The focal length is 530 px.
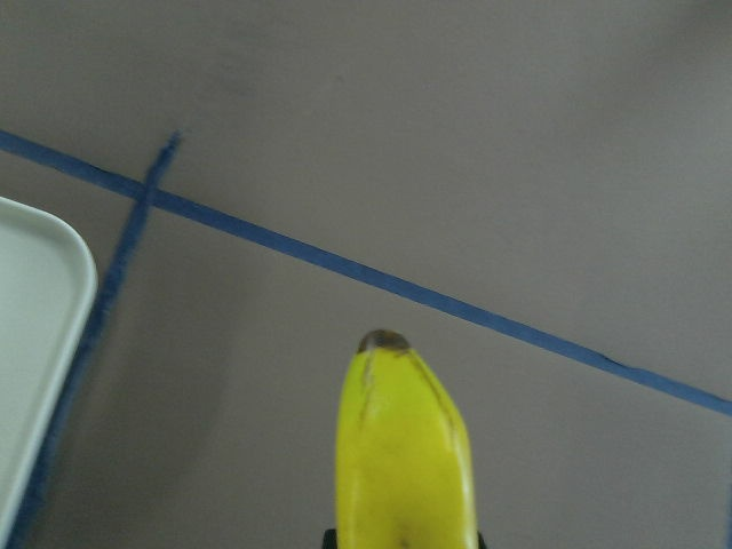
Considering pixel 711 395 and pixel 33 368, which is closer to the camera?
pixel 33 368

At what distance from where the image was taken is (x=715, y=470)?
0.346 m

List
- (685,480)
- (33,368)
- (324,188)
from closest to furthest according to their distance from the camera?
(33,368)
(324,188)
(685,480)

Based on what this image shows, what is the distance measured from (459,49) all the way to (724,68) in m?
0.217

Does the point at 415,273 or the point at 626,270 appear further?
the point at 626,270

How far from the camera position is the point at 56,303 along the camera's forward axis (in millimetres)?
272

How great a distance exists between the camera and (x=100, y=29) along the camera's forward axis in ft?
0.986

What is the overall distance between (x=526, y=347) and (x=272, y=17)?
0.838ft

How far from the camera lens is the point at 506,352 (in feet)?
1.071

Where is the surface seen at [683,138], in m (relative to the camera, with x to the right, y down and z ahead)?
(0.228, -0.100, 0.381)

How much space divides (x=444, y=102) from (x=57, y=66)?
0.226 m

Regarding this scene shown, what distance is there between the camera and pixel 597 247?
352 millimetres

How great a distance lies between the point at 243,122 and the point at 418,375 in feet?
0.761

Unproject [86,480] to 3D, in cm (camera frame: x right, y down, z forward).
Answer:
(-14.1, 10.2, 26.6)

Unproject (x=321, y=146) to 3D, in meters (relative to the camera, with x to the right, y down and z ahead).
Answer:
(-0.027, -0.078, 0.320)

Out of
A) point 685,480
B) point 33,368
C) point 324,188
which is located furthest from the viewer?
point 685,480

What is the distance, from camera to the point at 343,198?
31.8 centimetres

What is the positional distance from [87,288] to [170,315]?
43mm

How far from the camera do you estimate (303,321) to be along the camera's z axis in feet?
0.991

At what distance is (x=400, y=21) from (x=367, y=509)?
31.2cm

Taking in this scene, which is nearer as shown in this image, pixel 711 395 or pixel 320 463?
pixel 320 463

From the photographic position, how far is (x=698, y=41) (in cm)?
39.9

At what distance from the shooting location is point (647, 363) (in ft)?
1.139
